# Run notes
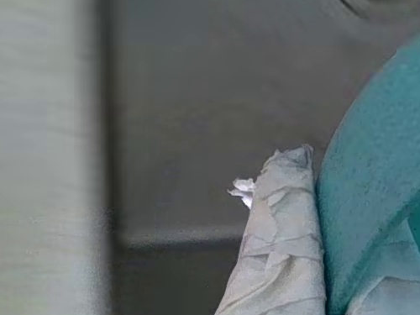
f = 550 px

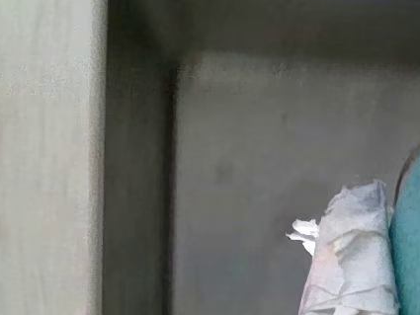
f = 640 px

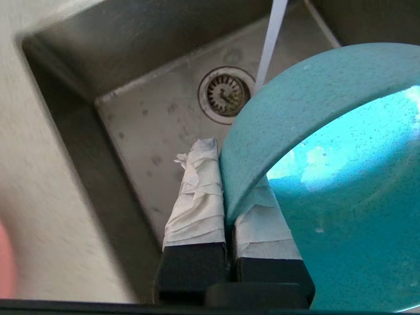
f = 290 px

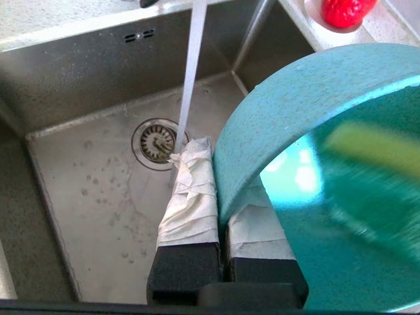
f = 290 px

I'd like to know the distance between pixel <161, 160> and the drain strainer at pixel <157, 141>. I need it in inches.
1.7 inches
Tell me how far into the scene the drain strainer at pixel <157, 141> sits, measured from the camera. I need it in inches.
23.0 inches
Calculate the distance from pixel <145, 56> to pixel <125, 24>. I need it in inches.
3.3 inches
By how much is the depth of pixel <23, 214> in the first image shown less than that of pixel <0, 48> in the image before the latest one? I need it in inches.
2.7 inches
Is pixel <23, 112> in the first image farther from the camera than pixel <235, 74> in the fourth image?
No
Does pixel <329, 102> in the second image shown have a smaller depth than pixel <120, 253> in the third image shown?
No
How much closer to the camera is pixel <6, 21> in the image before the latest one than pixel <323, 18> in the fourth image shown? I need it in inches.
6.3 inches
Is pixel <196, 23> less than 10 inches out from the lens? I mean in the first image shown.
No
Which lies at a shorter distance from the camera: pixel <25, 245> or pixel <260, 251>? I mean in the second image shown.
Pixel <25, 245>
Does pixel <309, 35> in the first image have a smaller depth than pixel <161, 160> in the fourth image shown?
Yes
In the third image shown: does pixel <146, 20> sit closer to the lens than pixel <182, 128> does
Yes
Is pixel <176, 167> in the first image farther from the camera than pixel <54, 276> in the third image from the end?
Yes
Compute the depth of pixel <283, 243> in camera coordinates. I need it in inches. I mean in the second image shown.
19.9 inches
